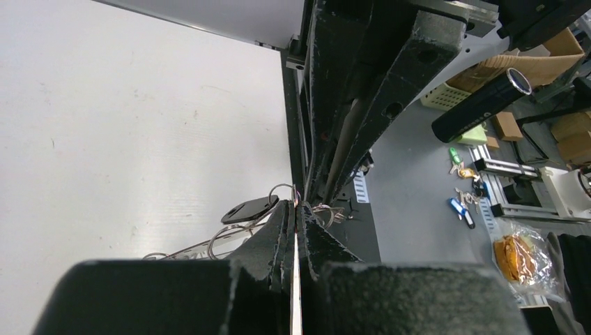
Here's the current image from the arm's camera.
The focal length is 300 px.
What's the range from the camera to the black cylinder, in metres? 0.626 m
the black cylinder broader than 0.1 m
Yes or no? no
